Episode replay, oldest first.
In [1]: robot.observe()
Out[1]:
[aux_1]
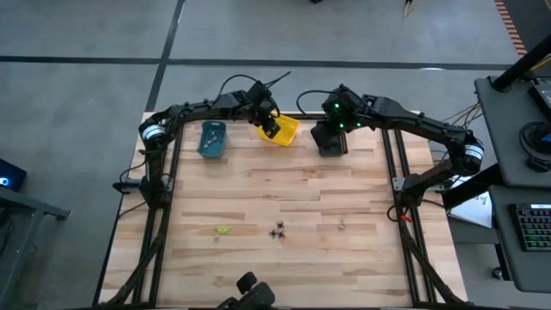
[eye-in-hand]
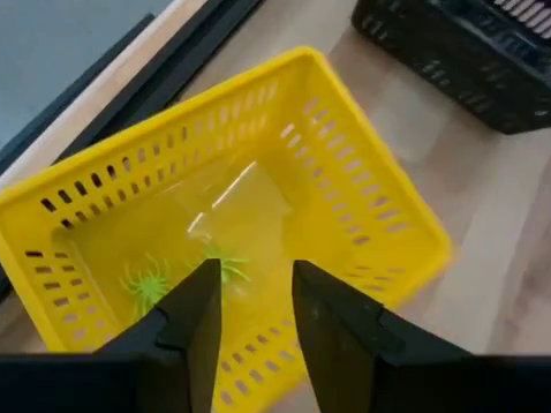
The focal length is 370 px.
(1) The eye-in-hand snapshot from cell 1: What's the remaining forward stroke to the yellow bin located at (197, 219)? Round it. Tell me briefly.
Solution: 3 inches along the approach axis.
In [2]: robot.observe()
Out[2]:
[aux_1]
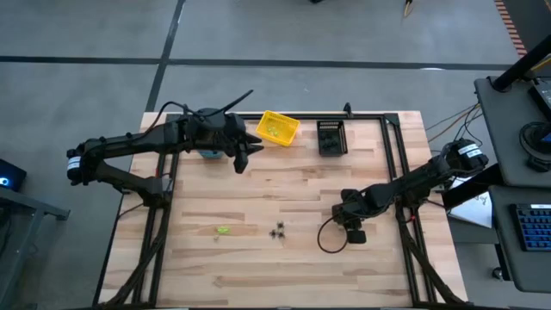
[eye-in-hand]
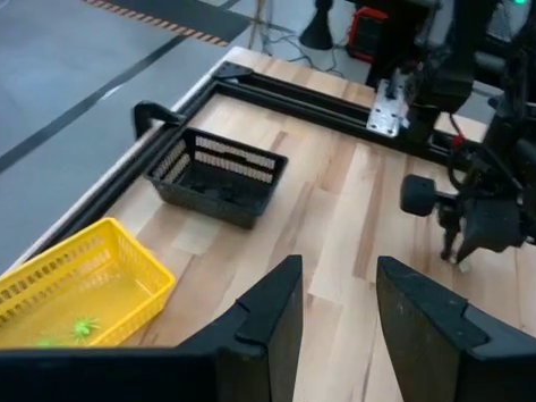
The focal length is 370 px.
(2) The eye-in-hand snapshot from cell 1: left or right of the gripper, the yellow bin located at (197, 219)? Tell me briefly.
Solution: My answer: left.
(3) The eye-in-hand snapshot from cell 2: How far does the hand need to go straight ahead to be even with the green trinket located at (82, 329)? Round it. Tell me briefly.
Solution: 8 inches more.
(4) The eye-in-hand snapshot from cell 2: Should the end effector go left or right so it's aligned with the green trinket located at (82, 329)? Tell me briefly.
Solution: Left.
